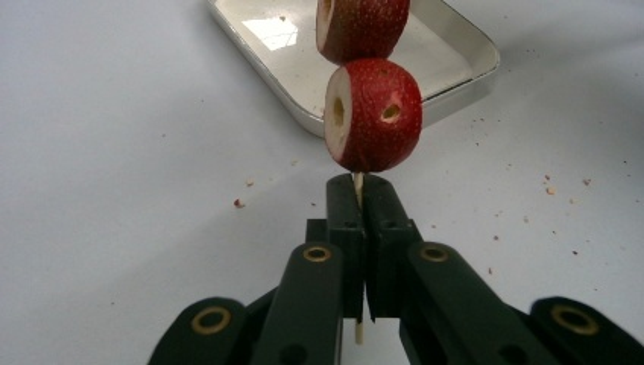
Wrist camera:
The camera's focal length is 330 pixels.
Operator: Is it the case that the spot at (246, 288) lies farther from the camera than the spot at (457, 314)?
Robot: yes
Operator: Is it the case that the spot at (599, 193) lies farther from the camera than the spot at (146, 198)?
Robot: yes
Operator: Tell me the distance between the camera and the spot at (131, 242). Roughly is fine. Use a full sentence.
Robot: The depth at the spot at (131, 242) is 12 centimeters.
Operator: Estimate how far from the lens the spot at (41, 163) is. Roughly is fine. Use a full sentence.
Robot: The estimated depth of the spot at (41, 163) from the camera is 13 centimeters.
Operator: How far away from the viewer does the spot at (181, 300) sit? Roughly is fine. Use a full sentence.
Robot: From the viewpoint of this photo, the spot at (181, 300) is 11 centimeters away.
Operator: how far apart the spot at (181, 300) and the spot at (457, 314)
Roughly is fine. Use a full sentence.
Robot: The spot at (181, 300) and the spot at (457, 314) are 9 centimeters apart.
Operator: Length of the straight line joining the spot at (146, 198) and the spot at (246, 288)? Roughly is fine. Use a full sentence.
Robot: The spot at (146, 198) and the spot at (246, 288) are 5 centimeters apart.
